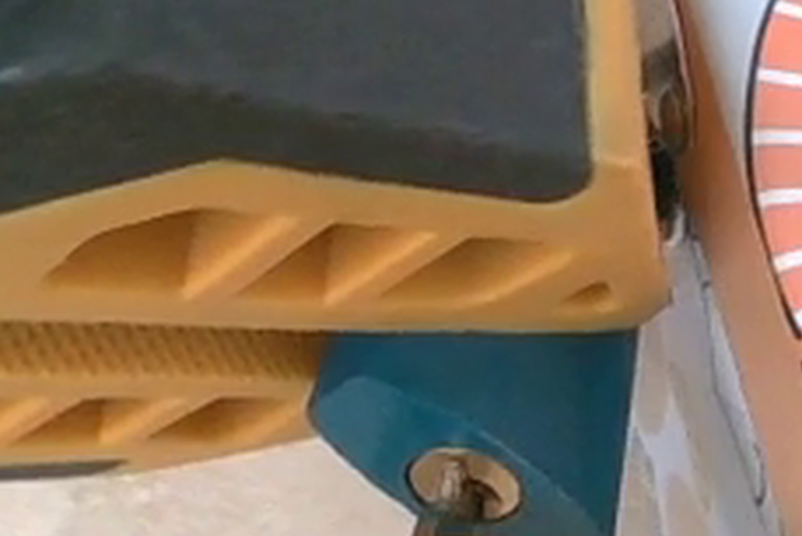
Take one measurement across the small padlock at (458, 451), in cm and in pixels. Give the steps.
True size ≈ 2.2 cm
Endpoints: (337, 451), (625, 451)
Size in the image = 625 − 337 = 288 px
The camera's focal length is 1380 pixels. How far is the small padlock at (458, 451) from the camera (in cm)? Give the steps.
Depth = focal length × true size / size in the image = 1380 × 2.2 / 288 = 10.5 cm
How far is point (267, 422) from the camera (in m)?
0.109
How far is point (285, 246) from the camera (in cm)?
7.9
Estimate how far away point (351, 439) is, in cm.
10.2
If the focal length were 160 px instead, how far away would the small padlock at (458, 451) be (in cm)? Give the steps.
Depth = focal length × true size / size in the image = 160 × 2.2 / 288 = 1.2 cm
